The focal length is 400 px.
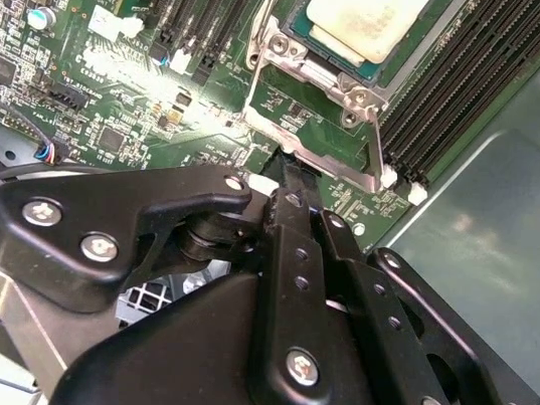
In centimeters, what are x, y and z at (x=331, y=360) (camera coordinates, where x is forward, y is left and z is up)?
(6.7, -1.0, -2.6)

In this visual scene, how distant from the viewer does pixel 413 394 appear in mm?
68

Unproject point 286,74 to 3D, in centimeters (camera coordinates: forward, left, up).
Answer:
(19.0, -0.8, 6.1)

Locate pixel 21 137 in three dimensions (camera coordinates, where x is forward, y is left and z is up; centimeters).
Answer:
(21.2, 13.5, 3.6)

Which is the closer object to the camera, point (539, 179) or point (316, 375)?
point (316, 375)

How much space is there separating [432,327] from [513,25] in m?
0.152

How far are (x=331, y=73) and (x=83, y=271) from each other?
152mm

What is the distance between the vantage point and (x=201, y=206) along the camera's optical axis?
100 millimetres

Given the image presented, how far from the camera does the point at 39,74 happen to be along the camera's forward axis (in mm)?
185

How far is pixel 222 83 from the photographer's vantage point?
191 millimetres

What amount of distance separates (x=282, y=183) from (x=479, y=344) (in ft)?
0.257

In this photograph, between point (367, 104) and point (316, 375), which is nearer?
point (316, 375)

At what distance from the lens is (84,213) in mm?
74

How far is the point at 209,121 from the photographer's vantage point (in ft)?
0.661

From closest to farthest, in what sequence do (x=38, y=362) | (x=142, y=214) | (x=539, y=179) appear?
(x=38, y=362) < (x=142, y=214) < (x=539, y=179)

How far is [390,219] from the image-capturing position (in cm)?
23.6

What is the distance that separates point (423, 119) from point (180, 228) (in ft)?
0.479

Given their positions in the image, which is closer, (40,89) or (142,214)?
(142,214)

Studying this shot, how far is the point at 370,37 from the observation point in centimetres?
17.4

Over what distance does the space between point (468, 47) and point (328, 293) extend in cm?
14.6

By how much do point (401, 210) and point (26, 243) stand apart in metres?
0.206

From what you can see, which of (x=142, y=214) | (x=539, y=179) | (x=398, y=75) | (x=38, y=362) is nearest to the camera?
(x=38, y=362)

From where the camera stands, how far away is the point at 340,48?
0.177 metres
